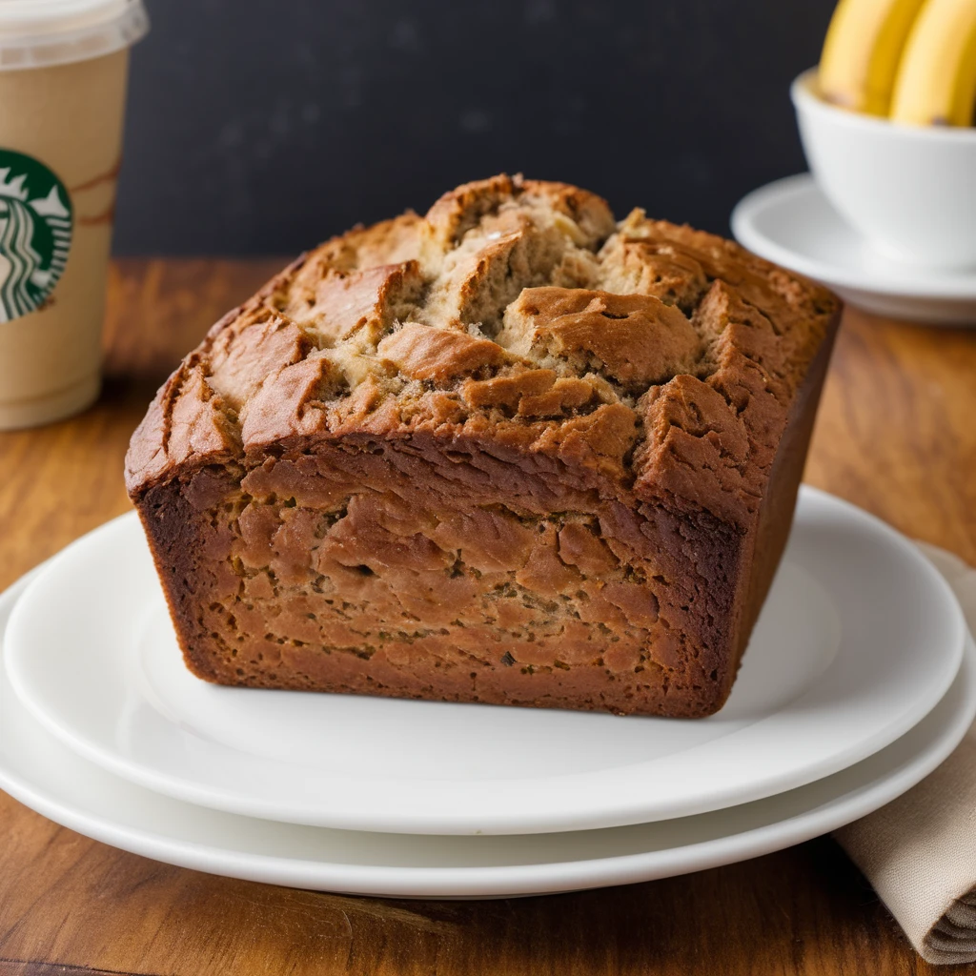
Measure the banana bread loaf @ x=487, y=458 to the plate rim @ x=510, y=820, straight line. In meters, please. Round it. About 0.08 meters.
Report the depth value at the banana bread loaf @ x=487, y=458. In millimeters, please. About 422 millimeters.
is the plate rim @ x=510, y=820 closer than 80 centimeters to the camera Yes.
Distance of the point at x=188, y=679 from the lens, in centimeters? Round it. About 46 centimeters.
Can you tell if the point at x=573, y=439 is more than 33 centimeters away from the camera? Yes.
